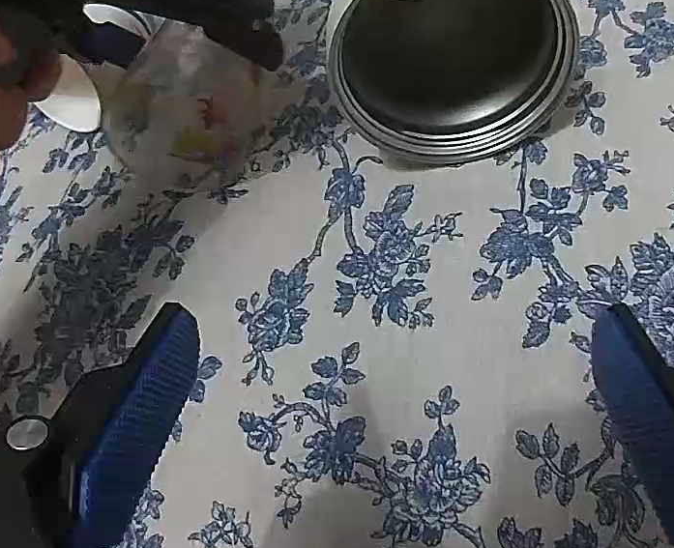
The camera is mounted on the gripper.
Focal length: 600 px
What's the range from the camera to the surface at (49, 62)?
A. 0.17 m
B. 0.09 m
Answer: A
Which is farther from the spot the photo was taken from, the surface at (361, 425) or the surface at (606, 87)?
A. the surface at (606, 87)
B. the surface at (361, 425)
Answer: A
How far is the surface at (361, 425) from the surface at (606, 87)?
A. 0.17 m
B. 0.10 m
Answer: A
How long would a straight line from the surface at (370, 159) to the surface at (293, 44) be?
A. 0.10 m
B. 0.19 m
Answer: A
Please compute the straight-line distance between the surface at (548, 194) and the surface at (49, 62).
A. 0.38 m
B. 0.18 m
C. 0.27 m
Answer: B
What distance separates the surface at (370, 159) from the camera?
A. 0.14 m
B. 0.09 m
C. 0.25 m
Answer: C
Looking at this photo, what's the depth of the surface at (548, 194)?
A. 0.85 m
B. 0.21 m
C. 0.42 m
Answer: B
